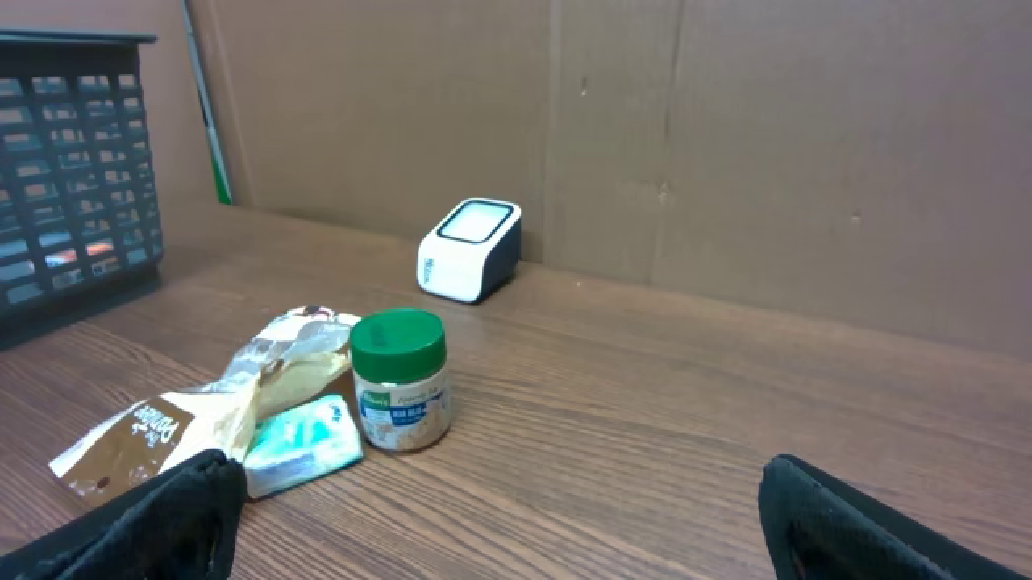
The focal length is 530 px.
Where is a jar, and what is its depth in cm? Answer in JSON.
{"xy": [399, 352], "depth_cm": 34.2}
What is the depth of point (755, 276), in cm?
58.6
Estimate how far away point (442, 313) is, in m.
0.577
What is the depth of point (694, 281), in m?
0.622
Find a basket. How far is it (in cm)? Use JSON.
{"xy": [81, 219], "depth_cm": 53.3}
